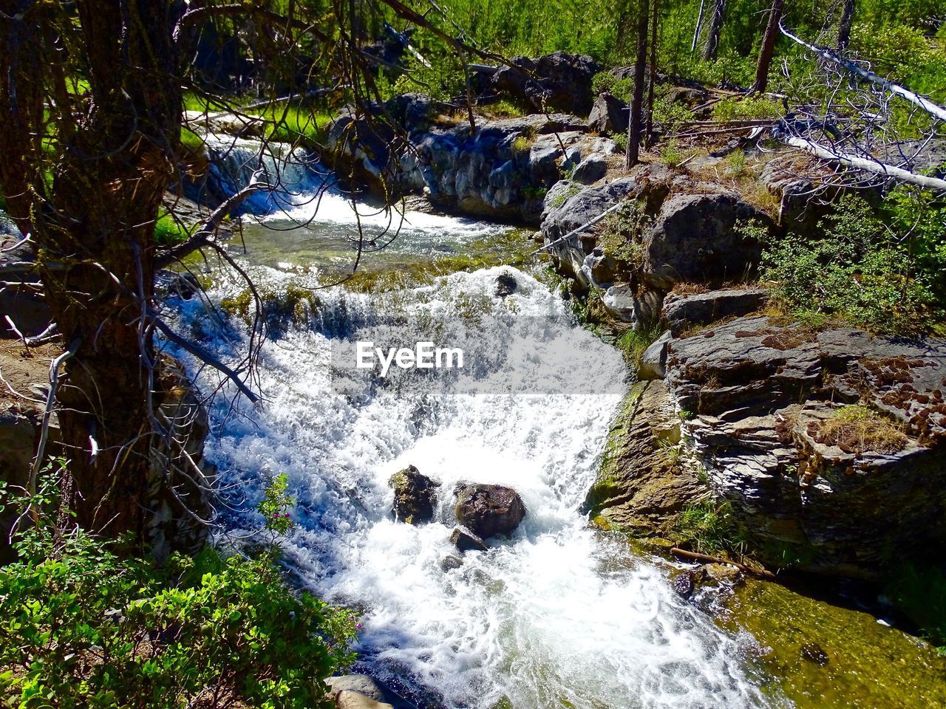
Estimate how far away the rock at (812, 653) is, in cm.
576.6
